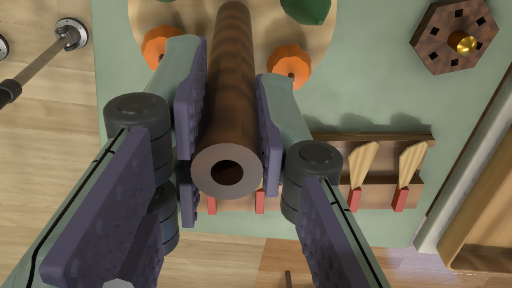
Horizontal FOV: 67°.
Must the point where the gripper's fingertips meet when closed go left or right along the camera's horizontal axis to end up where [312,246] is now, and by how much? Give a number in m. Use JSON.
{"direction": "right", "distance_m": 0.021}

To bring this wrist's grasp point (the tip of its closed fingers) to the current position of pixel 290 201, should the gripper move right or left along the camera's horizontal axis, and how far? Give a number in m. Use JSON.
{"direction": "right", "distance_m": 0.018}

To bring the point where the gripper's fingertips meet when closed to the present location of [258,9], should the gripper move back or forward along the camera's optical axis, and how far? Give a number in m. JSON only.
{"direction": "forward", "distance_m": 0.090}

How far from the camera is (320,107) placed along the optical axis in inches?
20.28

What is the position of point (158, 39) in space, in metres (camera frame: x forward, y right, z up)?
(0.211, -0.053, 0.057)

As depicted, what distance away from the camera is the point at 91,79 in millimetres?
1287

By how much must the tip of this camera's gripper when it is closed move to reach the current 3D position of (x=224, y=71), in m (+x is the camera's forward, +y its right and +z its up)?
(0.007, -0.003, 0.017)

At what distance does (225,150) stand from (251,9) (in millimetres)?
143

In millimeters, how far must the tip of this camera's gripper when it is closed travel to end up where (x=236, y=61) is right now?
27

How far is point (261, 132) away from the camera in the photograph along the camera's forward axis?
0.119 metres

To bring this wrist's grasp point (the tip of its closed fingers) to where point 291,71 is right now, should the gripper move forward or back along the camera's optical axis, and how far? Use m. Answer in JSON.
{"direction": "forward", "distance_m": 0.090}

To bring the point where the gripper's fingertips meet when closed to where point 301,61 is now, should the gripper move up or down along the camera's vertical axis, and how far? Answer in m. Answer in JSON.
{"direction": "up", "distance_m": 0.038}

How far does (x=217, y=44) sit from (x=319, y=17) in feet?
0.153

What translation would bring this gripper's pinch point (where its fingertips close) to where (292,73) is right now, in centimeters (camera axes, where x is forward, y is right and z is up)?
(9.0, 3.0, 3.2)

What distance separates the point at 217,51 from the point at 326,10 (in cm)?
5.8

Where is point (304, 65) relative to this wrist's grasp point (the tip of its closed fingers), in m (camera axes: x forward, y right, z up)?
(0.090, 0.036, 0.036)

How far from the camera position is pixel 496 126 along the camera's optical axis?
522 millimetres

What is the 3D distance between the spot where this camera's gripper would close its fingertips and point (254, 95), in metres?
0.012

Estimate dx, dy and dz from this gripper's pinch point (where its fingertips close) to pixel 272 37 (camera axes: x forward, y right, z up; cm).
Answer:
(10.0, 1.8, 5.5)

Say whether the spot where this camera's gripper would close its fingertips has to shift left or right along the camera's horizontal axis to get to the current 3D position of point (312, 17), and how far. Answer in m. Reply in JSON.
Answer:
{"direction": "right", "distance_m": 0.034}
